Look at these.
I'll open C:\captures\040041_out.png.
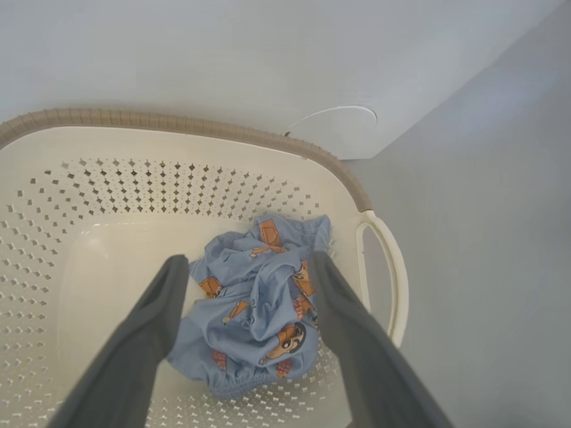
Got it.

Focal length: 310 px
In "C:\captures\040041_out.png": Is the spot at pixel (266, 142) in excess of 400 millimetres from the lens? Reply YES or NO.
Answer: NO
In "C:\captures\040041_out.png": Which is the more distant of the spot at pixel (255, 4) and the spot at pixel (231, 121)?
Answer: the spot at pixel (231, 121)
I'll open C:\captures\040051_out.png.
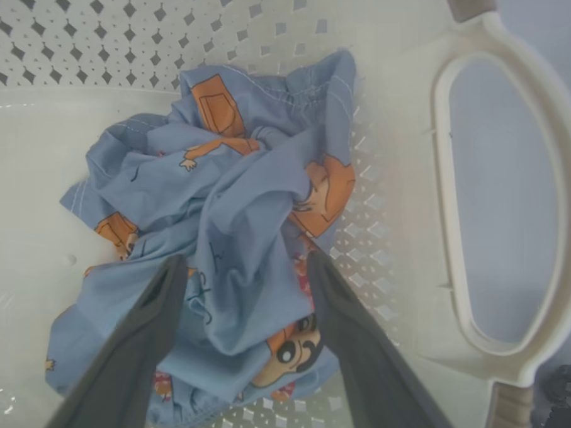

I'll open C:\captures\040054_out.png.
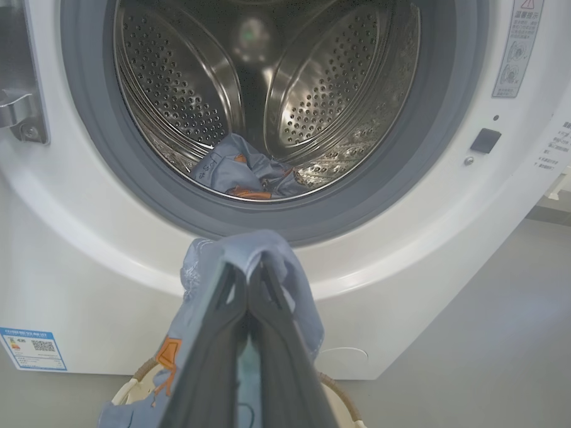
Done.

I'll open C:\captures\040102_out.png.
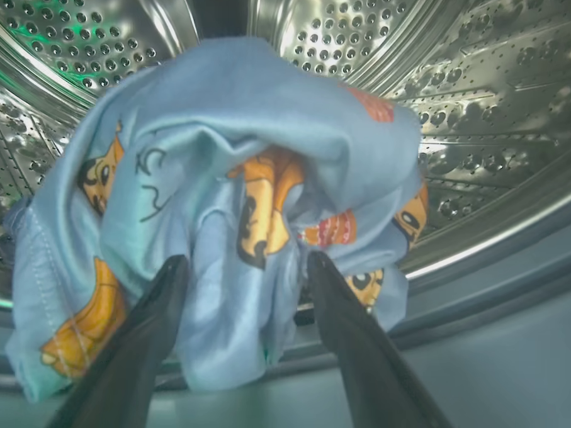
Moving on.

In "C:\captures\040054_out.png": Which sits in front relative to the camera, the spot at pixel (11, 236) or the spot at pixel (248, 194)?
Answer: the spot at pixel (11, 236)
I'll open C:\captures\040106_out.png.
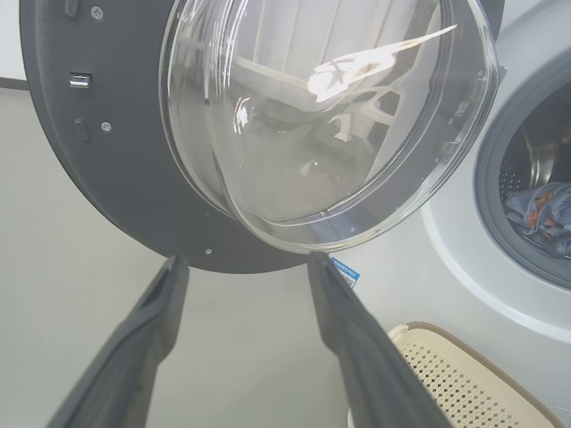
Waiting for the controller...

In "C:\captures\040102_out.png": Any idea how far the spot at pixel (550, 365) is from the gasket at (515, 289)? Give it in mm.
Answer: 27 millimetres
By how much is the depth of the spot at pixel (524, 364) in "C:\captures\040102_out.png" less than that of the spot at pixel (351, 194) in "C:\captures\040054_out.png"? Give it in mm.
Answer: 243 millimetres
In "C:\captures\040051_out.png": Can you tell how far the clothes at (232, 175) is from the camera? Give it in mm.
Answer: 103 millimetres
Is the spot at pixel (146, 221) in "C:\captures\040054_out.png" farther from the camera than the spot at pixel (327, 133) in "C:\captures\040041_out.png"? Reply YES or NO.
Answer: NO
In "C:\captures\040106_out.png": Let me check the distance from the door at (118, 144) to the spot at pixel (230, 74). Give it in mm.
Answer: 102 millimetres
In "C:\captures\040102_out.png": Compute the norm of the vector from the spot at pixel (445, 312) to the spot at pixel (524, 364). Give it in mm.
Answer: 30 millimetres
